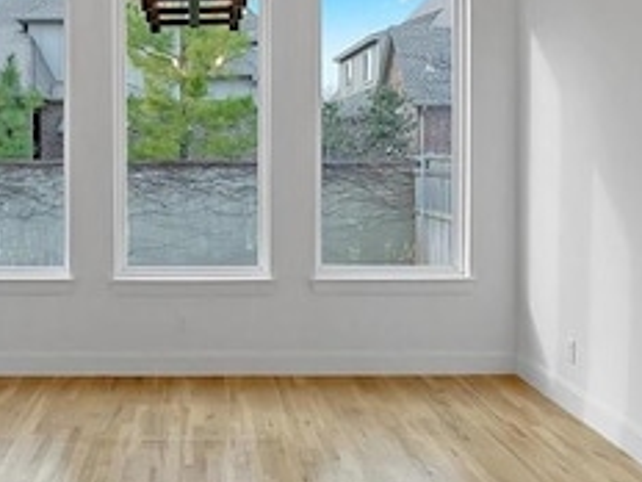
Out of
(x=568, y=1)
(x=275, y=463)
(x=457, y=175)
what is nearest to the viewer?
(x=275, y=463)

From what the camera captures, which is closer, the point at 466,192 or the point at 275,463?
the point at 275,463

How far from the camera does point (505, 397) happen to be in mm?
6038

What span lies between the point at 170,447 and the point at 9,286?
1969 millimetres

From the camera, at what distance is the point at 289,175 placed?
6.50 meters

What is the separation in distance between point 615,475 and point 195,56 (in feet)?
11.2

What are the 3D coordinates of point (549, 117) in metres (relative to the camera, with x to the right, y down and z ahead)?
(1.24, -0.69, 6.01)

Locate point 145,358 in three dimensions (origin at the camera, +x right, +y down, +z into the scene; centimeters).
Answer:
(-107, 71, 645)

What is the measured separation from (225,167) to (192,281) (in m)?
0.73

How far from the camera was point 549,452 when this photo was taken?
4959 mm

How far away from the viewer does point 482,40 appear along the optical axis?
6517 millimetres

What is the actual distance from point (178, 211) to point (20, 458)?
2287mm

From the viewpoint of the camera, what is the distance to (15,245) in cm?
645

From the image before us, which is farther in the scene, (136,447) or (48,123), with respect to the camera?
(48,123)

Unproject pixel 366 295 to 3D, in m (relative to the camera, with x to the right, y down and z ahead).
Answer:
(0.26, 0.32, 6.58)

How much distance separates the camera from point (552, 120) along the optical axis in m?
5.97

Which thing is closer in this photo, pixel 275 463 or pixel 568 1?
pixel 275 463

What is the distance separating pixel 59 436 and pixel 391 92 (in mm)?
3012

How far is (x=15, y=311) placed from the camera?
633 centimetres

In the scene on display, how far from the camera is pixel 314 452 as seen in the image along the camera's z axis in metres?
4.85

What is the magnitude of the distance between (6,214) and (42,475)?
2465 mm

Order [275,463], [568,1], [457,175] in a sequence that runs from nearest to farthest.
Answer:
[275,463]
[568,1]
[457,175]

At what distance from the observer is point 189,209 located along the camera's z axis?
6.57m
